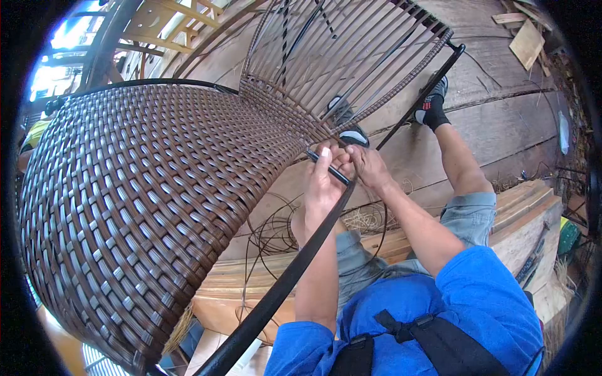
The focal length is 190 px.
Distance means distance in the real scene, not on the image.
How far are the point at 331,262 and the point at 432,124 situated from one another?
0.58 m

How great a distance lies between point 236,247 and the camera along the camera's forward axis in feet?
3.67

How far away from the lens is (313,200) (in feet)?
1.05

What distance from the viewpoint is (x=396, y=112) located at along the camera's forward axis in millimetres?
648

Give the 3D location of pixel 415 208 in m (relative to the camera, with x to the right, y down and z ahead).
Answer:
(0.207, 0.028, 0.324)

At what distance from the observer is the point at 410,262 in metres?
0.41

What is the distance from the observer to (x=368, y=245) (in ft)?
2.19

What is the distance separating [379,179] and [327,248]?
17.0 centimetres

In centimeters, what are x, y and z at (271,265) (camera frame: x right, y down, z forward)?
(-16.0, 33.0, 83.2)

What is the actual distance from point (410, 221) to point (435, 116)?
1.517 feet

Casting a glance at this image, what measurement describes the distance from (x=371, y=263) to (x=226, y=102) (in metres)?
0.49

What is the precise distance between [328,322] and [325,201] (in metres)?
0.23

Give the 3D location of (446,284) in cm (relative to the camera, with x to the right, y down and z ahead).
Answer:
(22.9, 14.7, 22.7)

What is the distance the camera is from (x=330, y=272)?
12.85 inches

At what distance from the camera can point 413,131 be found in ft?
2.08

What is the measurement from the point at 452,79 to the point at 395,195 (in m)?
0.66

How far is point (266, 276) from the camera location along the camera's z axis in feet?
2.49

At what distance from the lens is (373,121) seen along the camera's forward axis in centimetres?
69.1
